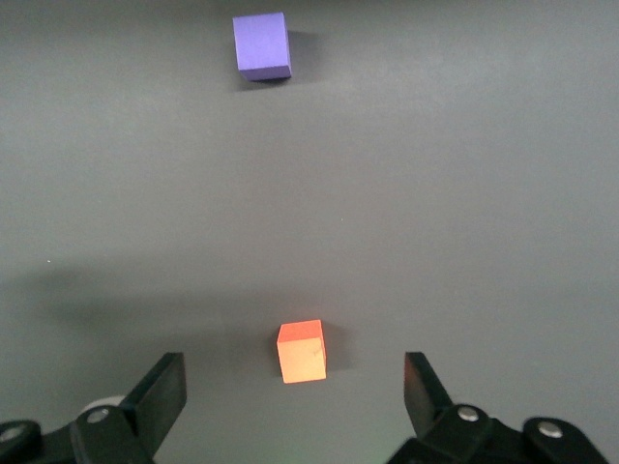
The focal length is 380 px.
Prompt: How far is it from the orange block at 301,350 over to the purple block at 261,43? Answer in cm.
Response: approx 40.1 centimetres

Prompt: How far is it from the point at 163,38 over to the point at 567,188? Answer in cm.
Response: approx 60.0 centimetres

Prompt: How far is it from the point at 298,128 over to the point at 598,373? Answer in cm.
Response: approx 59.4 centimetres

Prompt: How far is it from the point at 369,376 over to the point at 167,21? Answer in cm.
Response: approx 59.2 centimetres

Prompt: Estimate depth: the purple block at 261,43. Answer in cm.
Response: Roughly 45.1 centimetres.

